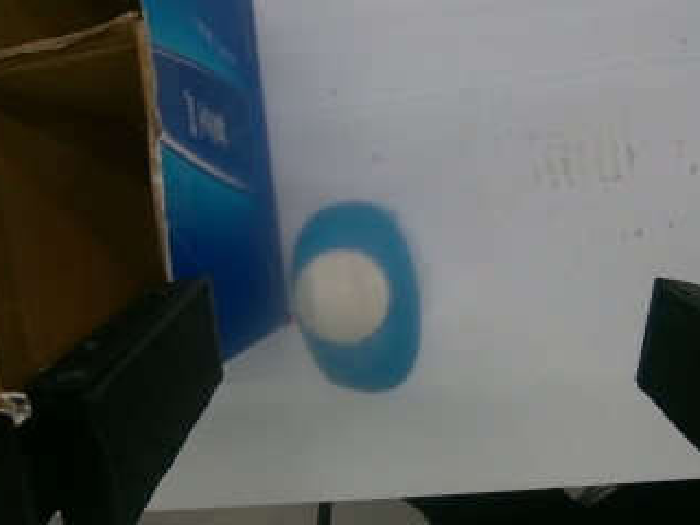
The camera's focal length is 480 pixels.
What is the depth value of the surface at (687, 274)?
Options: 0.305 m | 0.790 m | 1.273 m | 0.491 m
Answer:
0.305 m
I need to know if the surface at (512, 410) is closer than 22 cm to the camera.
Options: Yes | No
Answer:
No
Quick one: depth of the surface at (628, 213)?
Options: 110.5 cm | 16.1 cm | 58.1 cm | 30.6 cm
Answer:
30.6 cm
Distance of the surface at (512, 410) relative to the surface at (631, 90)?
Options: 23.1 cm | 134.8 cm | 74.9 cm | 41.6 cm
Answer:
23.1 cm
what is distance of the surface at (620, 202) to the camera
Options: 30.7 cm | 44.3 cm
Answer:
30.7 cm
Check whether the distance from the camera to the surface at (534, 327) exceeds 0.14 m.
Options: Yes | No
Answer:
Yes
